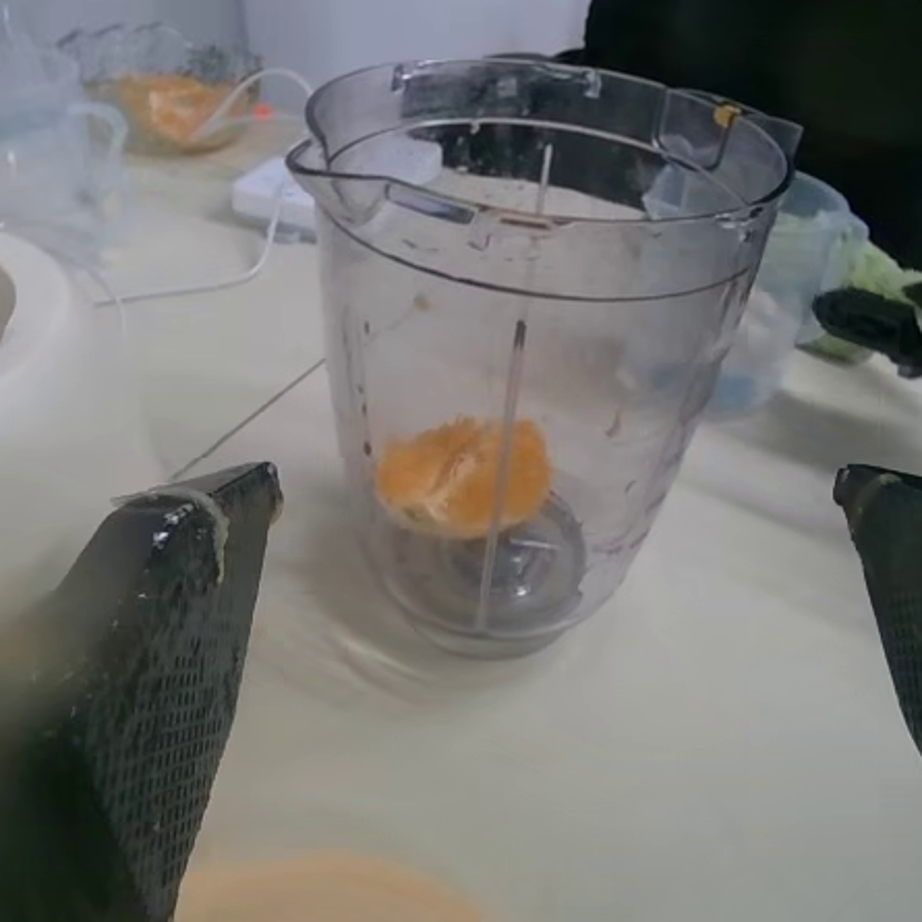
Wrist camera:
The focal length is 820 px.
Input: So if the jar at x=535, y=342 were to go to where the segment at x=465, y=475 is, what's that move in the camera's left/right, up/down and forward/back?
Output: 0.7 inches to the left, 1.3 inches down, 1.3 inches forward
Input: Please say whether the jar at x=535, y=342 is narrow enough for gripper fingers that open to 8 inches.
Output: yes
